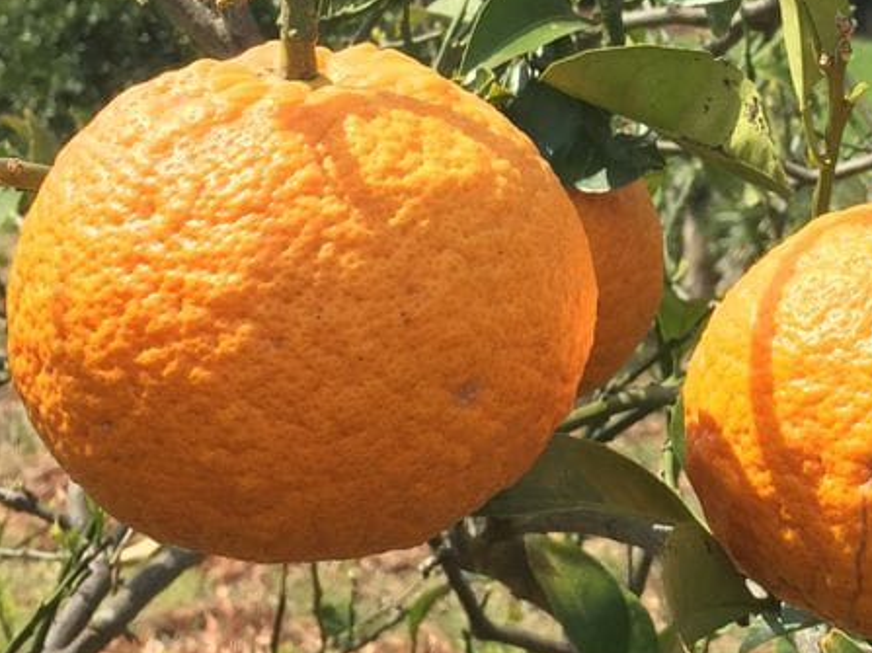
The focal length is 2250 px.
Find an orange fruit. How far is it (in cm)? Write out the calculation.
Location: (297, 307)
Opposite edges: (6, 326), (592, 283)
Size in the image = √((592 − 6)² + (326 − 283)²) = 588 px
Real size ≈ 8.6 cm
Depth = focal length × real size ÷ size in the image = 2250 × 8.6 ÷ 588 = 32.9 cm
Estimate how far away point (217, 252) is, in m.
0.325
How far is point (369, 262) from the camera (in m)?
0.324
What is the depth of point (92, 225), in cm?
33.2
